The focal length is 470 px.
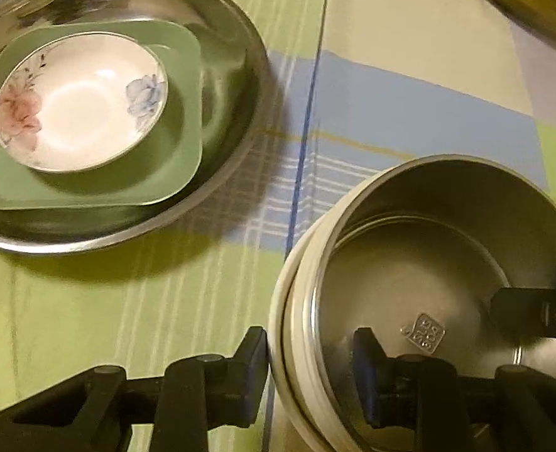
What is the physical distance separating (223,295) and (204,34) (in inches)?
6.42

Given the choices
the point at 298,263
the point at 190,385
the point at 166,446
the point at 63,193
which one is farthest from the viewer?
the point at 63,193

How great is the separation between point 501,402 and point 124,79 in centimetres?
26.5

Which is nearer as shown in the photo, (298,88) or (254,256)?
(254,256)

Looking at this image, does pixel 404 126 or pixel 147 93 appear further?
pixel 404 126

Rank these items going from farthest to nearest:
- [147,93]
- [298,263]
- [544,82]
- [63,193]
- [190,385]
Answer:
[544,82] > [147,93] > [63,193] > [298,263] > [190,385]

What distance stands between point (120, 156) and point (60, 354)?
0.106 metres

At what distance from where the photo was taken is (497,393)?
8.5 centimetres

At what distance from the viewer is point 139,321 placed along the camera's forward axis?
221mm

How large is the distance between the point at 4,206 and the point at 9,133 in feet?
0.143

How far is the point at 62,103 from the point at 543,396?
28.3 cm

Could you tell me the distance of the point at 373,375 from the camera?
0.346ft

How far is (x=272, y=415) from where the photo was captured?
208 millimetres

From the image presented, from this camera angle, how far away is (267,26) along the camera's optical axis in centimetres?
32.0

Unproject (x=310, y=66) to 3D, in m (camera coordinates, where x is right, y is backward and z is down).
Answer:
(0.021, -0.307, -0.108)

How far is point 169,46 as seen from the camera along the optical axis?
0.289 m

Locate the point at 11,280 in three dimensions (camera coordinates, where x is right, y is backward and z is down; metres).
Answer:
(-0.141, -0.217, 0.028)

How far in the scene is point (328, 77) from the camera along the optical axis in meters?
0.302

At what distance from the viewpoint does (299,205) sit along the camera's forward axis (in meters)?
0.260

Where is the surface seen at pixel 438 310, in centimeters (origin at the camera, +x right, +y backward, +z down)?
(6.5, -18.0, 3.5)

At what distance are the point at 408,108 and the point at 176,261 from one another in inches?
7.12

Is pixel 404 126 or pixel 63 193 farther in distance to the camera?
pixel 404 126

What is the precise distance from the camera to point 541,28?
1.170 ft
